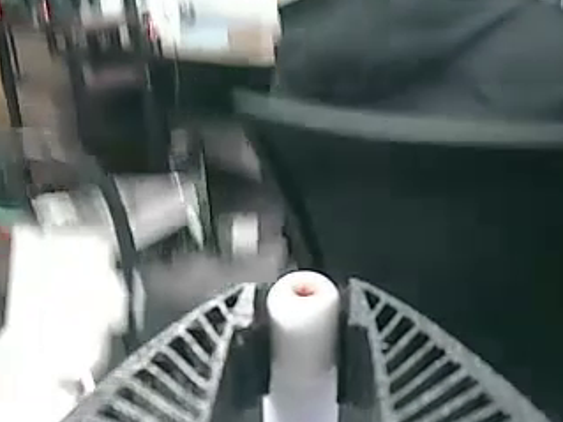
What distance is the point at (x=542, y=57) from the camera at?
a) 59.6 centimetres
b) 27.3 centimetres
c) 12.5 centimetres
a
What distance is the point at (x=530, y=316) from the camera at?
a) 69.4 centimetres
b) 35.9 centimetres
a
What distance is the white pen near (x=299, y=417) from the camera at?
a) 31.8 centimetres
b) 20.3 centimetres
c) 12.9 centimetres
c
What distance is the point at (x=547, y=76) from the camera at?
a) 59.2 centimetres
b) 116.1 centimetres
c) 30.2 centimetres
a
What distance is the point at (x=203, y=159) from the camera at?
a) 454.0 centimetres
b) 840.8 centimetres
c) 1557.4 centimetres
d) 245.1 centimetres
d
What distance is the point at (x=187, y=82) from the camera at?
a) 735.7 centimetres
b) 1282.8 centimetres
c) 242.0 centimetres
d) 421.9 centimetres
c
